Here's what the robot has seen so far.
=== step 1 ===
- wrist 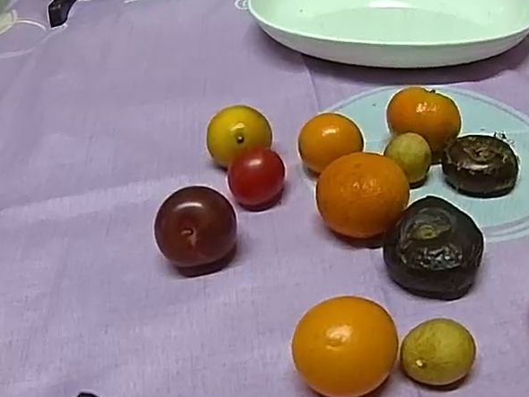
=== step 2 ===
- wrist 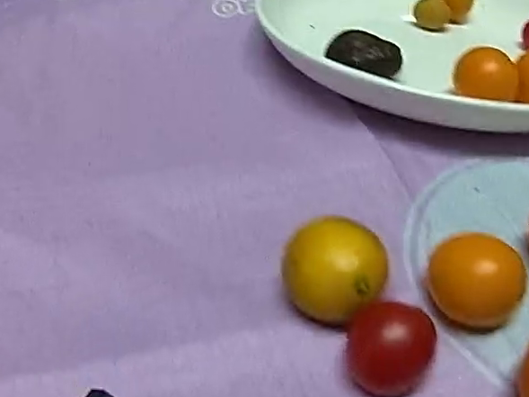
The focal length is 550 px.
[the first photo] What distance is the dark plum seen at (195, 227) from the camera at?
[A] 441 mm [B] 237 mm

B

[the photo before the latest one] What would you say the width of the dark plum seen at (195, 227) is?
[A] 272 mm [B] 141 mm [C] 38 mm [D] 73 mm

C

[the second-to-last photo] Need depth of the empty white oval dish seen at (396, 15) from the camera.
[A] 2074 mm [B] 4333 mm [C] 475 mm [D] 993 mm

C

